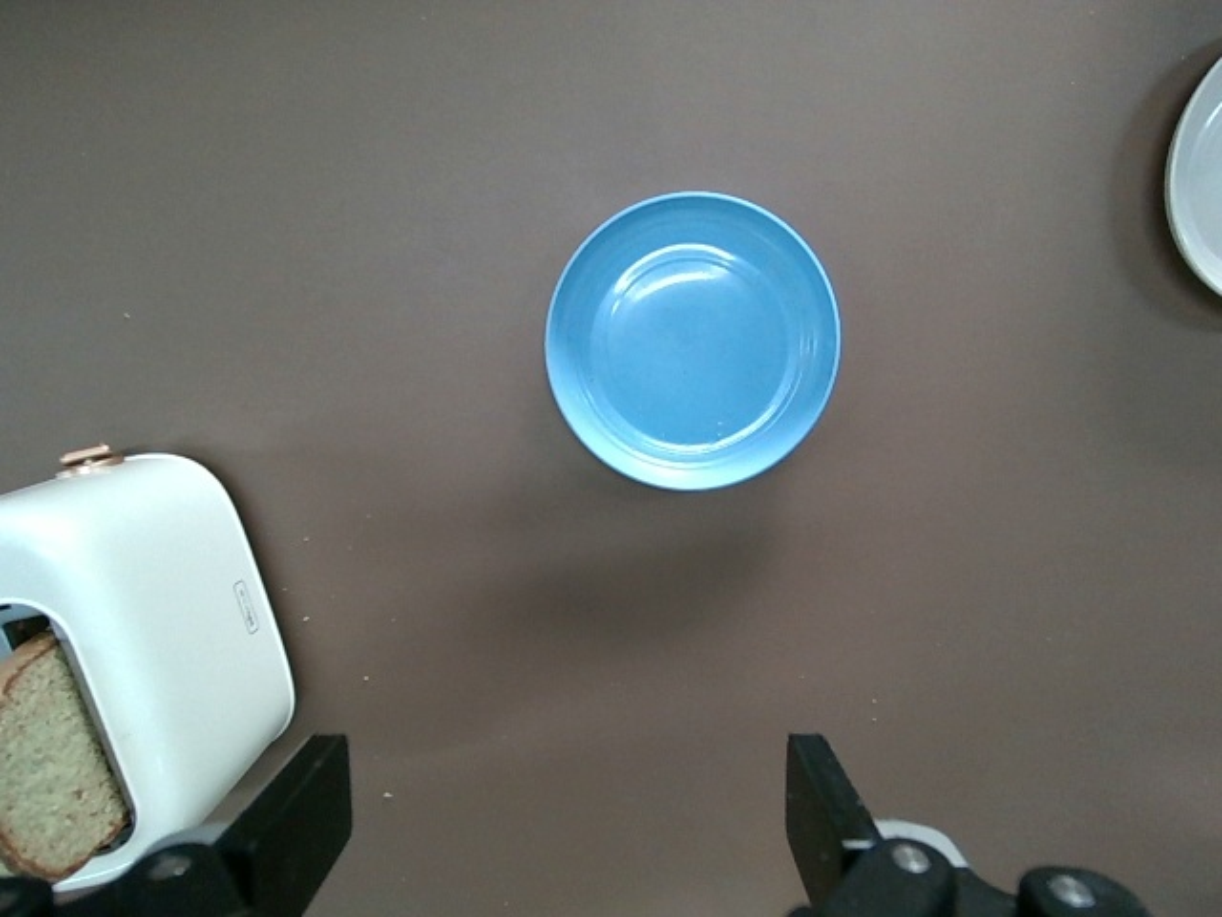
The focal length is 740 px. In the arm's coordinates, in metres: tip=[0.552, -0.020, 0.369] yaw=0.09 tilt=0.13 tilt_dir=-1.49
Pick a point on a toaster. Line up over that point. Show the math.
Toaster: at (125, 553)
Spot straight below the gripper: (603, 443)
Error right in the picture ~ -0.267 m
Error up in the picture ~ -0.036 m
Picture right, in the arm's axes = (cos(yaw), sin(yaw)) = (cos(0.09), sin(0.09)) = (0.996, 0.090)
Picture up, in the arm's axes = (-sin(yaw), cos(yaw)) = (-0.090, 0.996)
Move = error right * picture right + error up * picture up = -0.267 * (0.996, 0.090) + (-0.036) * (-0.090, 0.996) = (-0.263, -0.060) m
Goal = tip + move = (0.552, -0.020) + (-0.263, -0.060) = (0.289, -0.080) m
Distance to move = sqrt((-0.263)**2 + (-0.060)**2) = 0.270 m
Lined up before the move (within 0.02 m)? 0.270 >= 0.02, so no
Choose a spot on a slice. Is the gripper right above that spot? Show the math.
Slice: at (62, 797)
Spot straight below the gripper: (603, 443)
Error right in the picture ~ -0.274 m
Error up in the picture ~ -0.143 m
Picture right, in the arm's axes = (cos(yaw), sin(yaw)) = (cos(0.09), sin(0.09)) = (0.996, 0.090)
Picture up, in the arm's axes = (-sin(yaw), cos(yaw)) = (-0.090, 0.996)
Move = error right * picture right + error up * picture up = -0.274 * (0.996, 0.090) + (-0.143) * (-0.090, 0.996) = (-0.260, -0.167) m
Goal = tip + move = (0.552, -0.020) + (-0.260, -0.167) = (0.292, -0.187) m
Distance to move = sqrt((-0.260)**2 + (-0.167)**2) = 0.309 m
Lined up (within 0.02 m)? 0.309 >= 0.02, so no
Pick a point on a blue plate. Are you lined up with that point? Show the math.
Blue plate: at (694, 323)
Spot straight below the gripper: (603, 443)
Error right in the picture ~ 0.064 m
Error up in the picture ~ 0.081 m
Picture right, in the arm's axes = (cos(yaw), sin(yaw)) = (cos(0.09), sin(0.09)) = (0.996, 0.090)
Picture up, in the arm's axes = (-sin(yaw), cos(yaw)) = (-0.090, 0.996)
Move = error right * picture right + error up * picture up = 0.064 * (0.996, 0.090) + 0.081 * (-0.090, 0.996) = (0.056, 0.086) m
Goal = tip + move = (0.552, -0.020) + (0.056, 0.086) = (0.608, 0.066) m
Distance to move = sqrt(0.056**2 + 0.086**2) = 0.103 m
Lined up (within 0.02 m)? 0.103 >= 0.02, so no
